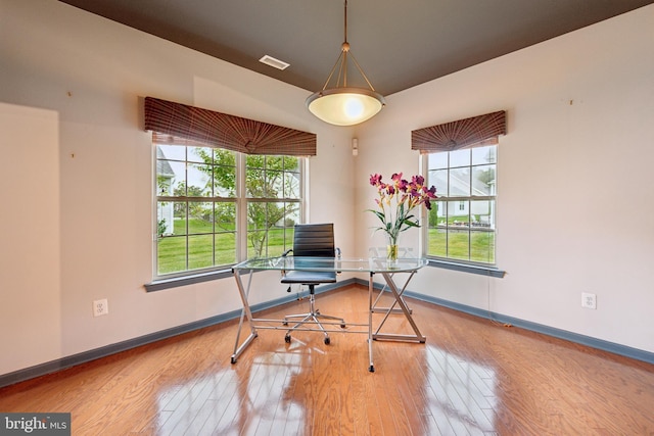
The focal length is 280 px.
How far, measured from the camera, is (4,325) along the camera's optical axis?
1829 millimetres

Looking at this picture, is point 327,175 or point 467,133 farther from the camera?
point 327,175

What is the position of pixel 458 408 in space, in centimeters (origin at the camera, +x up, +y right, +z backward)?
(-112, 77, -165)

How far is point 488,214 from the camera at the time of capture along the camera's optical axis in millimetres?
3006

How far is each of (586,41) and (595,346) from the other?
2520mm

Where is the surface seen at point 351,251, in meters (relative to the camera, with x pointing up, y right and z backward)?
(-0.51, 0.36, -4.26)

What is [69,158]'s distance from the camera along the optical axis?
2.05 m

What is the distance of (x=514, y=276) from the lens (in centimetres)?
277

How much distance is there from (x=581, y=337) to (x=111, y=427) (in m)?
3.43

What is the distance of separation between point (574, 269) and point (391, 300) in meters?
1.82

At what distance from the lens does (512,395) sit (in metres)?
1.76

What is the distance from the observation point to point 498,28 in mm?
2324

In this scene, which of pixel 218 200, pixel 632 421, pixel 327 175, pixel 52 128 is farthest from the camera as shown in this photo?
pixel 327 175

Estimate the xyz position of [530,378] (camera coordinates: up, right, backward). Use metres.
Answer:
(-1.10, 1.40, -1.93)

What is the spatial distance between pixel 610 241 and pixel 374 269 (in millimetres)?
1909

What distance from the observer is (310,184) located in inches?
144

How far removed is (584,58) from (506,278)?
2.02 metres

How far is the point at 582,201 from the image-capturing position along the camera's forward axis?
237 cm

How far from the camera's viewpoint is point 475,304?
3.04 meters

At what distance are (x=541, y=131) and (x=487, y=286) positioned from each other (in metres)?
1.58

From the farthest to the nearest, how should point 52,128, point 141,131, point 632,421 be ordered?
point 141,131
point 52,128
point 632,421

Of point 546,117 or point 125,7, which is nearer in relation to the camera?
point 125,7

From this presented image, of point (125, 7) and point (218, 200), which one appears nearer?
point (125, 7)
